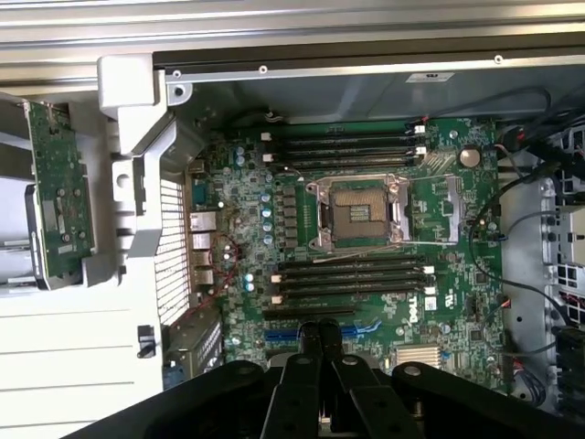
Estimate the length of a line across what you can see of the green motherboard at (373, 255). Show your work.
Actual size: about 25.6 cm
Opposite edges: (214, 261), (469, 253)
Apparent size = sqrt((469 - 214)^2 + (261 - 253)^2) = 255 px
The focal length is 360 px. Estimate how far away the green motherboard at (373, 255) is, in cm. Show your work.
Distance = focal length * actual size / apparent size = 360 * 25.6 / 255 = 36.1 cm
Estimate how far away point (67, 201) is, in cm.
32.6
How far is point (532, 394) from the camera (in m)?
0.36
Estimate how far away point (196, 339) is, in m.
0.28
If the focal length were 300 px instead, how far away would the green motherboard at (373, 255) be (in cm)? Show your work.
Distance = focal length * actual size / apparent size = 300 * 25.6 / 255 = 30.1 cm
